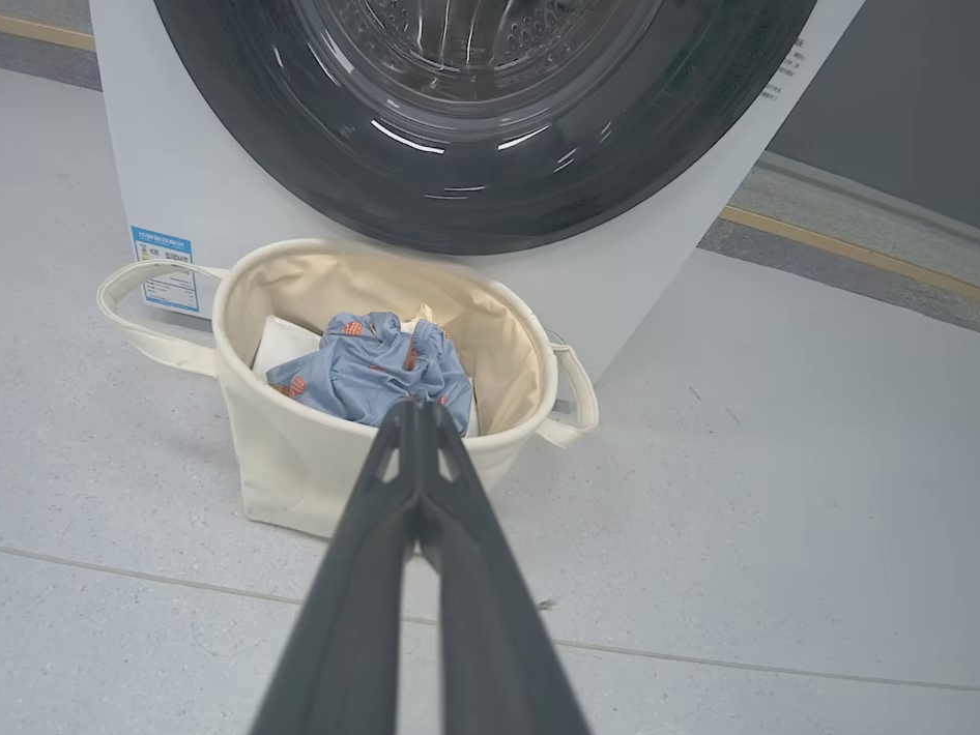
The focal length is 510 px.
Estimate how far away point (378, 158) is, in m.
0.459
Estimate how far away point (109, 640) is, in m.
0.429
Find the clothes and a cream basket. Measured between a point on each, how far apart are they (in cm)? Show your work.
Clothes: pixel (368, 366), depth ~ 44.3 cm
Cream basket: pixel (292, 457), depth ~ 43.5 cm
Gap in the image plane ~ 10.0 cm
Depth gap = 44.3 - 43.5 = 0.8 cm
Total distance = sqrt(gap in the image plane**2 + depth gap**2) = sqrt(10.0**2 + 0.8**2) = 10.0 cm
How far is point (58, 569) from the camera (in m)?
0.459
